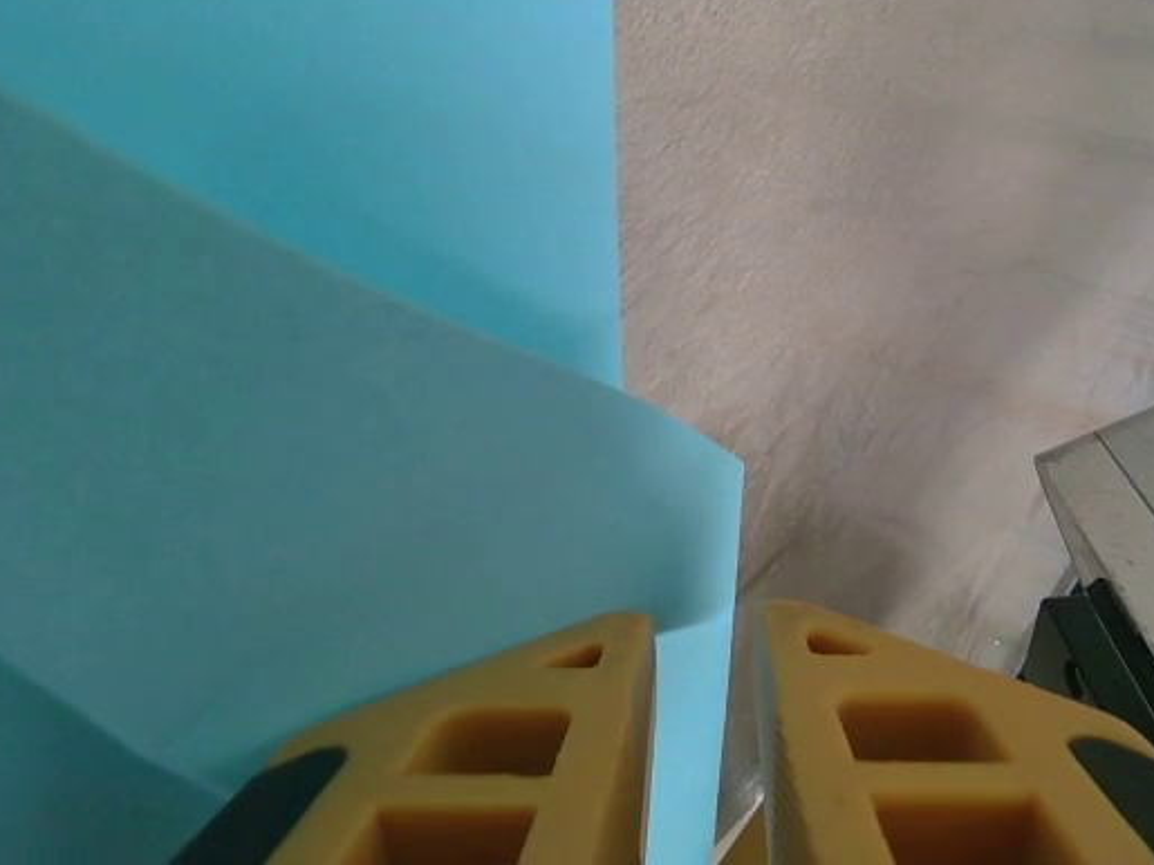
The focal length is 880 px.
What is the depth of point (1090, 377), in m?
0.331
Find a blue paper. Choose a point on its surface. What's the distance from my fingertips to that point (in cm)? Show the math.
Where the fingertips would meet: at (697, 640), depth: about 9.4 cm
Blue paper: at (364, 59), depth: about 7.3 cm
Ahead = object depth - fingertip depth = 7.3 - 9.4 = -2.1 cm
Right of the fingertips: about -2.8 cm
Down from the fingertips: about -5.6 cm
Straight-line distance = sqrt(ahead^2 + right^2 + down^2) = sqrt((-2.1)^2 + (-2.8)^2 + (-5.6)^2) = 6.6 cm
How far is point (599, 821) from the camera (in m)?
0.056
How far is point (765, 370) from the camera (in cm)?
13.0
